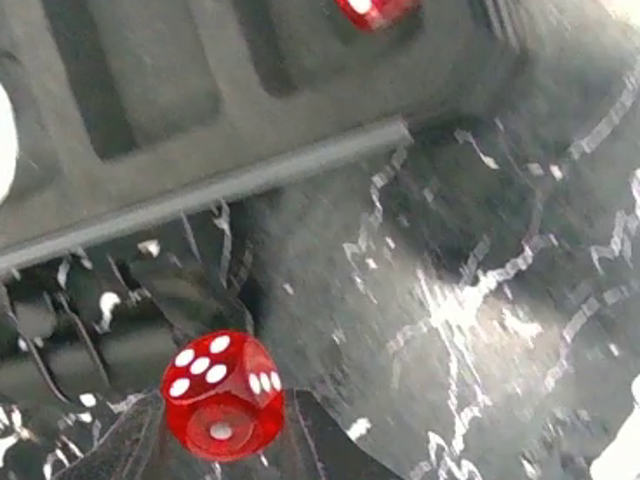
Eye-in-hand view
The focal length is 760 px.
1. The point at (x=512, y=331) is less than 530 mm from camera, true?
Yes
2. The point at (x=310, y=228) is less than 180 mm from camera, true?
No
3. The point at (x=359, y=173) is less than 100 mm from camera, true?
No
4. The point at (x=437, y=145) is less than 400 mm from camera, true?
Yes
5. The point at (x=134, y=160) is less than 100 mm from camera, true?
No
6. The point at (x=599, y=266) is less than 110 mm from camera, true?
No
